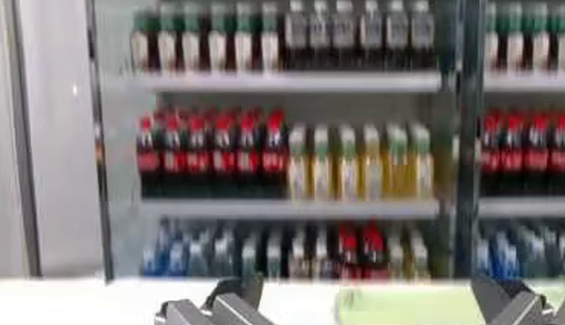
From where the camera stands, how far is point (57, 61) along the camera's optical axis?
2.06 meters

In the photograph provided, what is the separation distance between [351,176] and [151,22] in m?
0.64

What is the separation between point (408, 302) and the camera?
1.579 ft

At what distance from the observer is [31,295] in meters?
0.56

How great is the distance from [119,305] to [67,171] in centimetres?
184.6

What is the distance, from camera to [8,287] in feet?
1.89

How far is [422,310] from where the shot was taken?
0.47 m

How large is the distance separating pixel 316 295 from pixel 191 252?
2.705ft

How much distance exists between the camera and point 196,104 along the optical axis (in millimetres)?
1470

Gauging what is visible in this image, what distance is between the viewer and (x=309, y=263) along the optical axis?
1.23 m

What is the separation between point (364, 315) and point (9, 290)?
37.8cm

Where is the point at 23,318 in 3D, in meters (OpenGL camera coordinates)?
(-0.250, -0.151, -0.519)

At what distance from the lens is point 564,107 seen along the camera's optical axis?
53.65 inches

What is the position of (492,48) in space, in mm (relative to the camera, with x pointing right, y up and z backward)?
(521, 284, -1197)

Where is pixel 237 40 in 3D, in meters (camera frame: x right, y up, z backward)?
(-0.106, 0.297, -1.247)

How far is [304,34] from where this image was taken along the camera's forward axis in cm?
124.5
